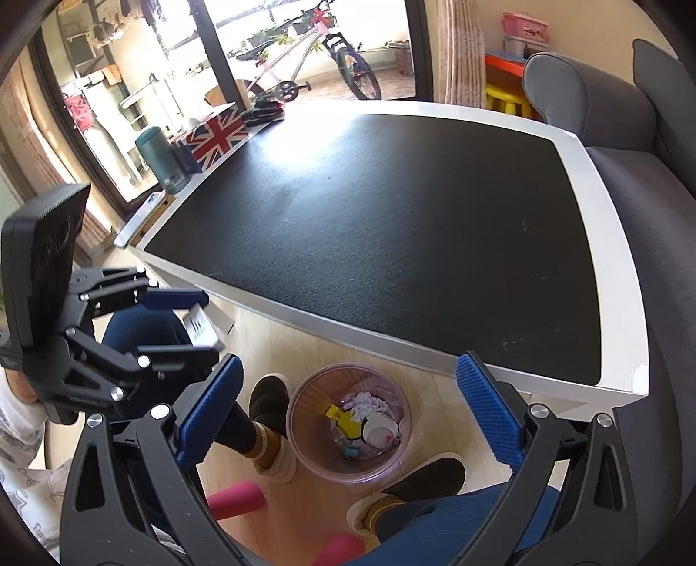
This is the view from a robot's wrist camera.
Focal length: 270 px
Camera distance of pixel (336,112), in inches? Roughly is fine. 20
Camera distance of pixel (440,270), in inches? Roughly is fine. 9
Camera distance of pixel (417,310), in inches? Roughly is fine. 9
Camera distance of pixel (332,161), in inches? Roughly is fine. 15
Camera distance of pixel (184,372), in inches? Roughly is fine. 5
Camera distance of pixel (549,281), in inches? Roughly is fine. 8
